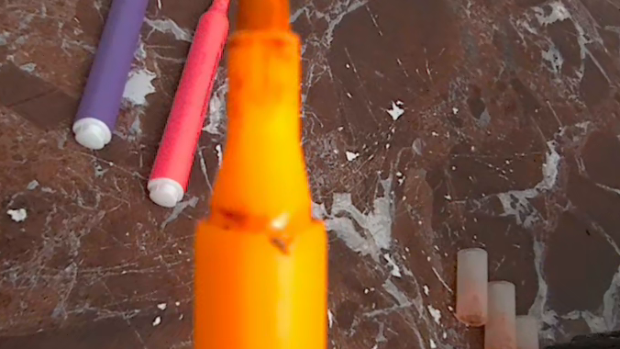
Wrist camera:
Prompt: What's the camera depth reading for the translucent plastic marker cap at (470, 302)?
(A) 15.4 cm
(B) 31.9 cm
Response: (B) 31.9 cm

